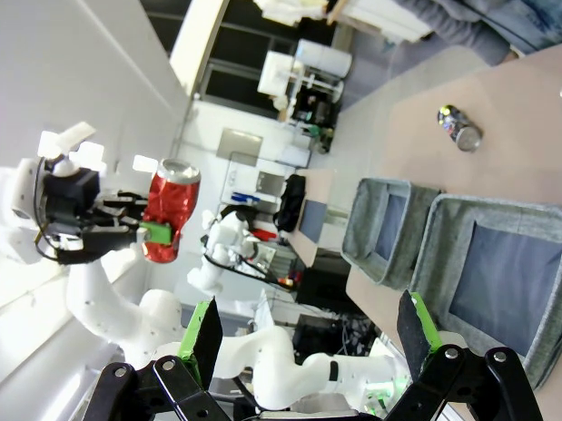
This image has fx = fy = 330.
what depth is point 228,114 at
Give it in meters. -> The depth is 5.264 m.
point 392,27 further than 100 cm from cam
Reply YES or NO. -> YES
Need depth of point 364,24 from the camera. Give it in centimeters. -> The camera is 278.8 cm from point 364,24.
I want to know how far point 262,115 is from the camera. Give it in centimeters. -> 528.2 cm or so.
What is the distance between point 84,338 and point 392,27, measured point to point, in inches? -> Roughly 167.7 in.
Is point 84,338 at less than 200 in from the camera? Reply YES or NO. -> YES
